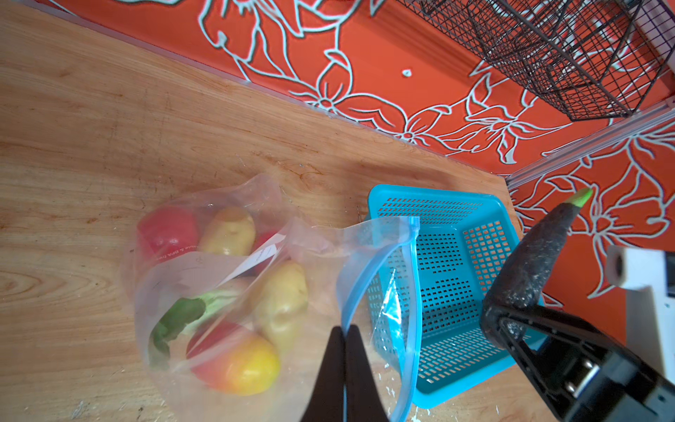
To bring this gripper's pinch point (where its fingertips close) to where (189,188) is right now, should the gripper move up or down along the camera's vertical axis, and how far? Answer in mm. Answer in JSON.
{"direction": "up", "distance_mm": 70}

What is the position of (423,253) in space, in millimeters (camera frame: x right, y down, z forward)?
(167, 99, 492)

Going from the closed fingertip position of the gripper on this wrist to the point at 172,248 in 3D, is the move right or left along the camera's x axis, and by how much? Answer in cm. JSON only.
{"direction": "left", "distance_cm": 18.4}

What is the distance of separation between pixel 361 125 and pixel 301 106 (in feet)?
0.51

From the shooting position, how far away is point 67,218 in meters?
0.27

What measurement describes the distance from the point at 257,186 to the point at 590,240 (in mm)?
846

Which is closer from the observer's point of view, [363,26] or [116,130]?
[116,130]

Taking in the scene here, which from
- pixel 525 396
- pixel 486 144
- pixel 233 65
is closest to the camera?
pixel 233 65

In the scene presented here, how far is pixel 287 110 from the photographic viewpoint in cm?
46.5

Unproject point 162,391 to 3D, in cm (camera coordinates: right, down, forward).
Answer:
(-18.9, 18.4, 24.6)

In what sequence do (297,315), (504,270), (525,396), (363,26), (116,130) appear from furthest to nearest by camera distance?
(525,396) > (363,26) > (116,130) > (297,315) > (504,270)

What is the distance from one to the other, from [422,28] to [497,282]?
384mm

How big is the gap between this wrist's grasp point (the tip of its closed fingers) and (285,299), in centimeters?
18.4

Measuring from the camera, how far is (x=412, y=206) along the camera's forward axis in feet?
1.39

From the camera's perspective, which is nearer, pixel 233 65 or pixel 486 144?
pixel 233 65

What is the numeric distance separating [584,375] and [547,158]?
29.50 inches

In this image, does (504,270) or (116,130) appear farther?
(116,130)

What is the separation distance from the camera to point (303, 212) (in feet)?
1.30

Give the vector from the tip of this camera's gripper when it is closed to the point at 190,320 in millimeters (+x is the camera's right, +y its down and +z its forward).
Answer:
(-147, 55, 134)

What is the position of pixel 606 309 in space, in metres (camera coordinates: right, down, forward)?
(0.655, 0.250, 0.585)

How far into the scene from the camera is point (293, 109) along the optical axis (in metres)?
0.47

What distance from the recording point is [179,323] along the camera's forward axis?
22.5cm

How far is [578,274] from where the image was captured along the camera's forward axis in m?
0.64

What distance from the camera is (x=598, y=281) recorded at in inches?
23.86

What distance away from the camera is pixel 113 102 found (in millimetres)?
327

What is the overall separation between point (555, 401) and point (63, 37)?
0.68m

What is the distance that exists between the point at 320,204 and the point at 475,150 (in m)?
0.52
